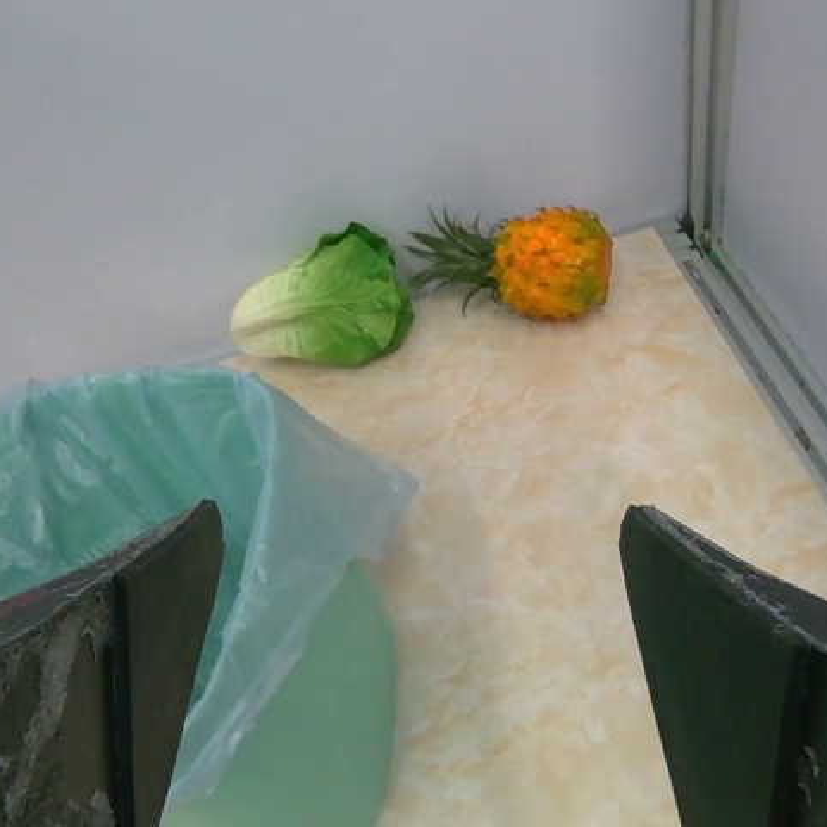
Operator: Taking error as where the robot ended minus where it should be, in image x increasing rightward: if it should be at the pineapple but ended at the lettuce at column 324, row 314, is the error positive or negative?
Robot: negative
Operator: Sweeping the lettuce closer to the pineapple: fingers go on which side of the lettuce, left or right, in the camera view?
Robot: left
